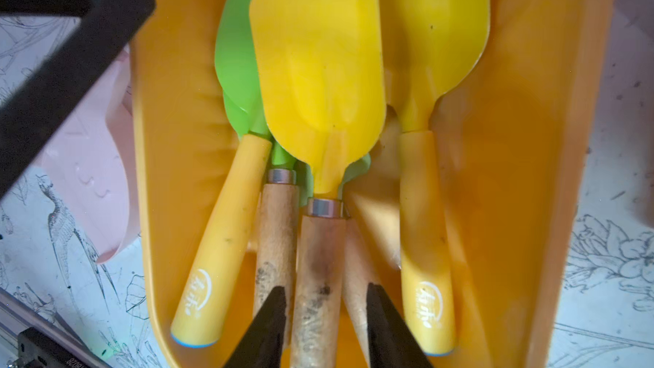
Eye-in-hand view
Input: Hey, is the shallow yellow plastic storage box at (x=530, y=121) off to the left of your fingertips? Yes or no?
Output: No
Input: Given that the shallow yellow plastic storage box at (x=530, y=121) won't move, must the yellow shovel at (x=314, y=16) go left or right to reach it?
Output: Right
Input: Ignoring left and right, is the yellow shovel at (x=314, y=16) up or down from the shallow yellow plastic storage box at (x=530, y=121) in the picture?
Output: Up
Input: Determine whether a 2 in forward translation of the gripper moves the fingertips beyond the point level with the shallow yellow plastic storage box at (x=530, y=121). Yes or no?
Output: Yes
